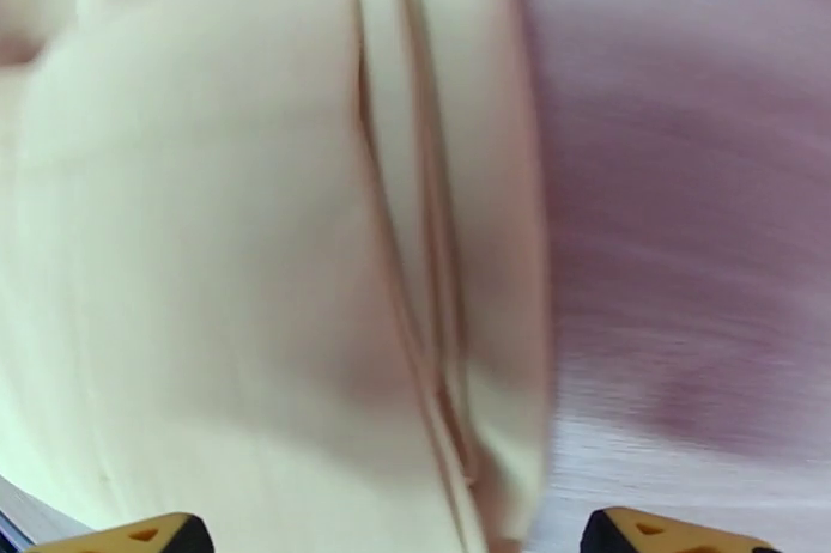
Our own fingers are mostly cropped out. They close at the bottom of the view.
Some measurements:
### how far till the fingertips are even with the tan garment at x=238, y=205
6.6 cm

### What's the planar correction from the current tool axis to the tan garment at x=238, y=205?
left: 4.2 cm, up: 4.8 cm

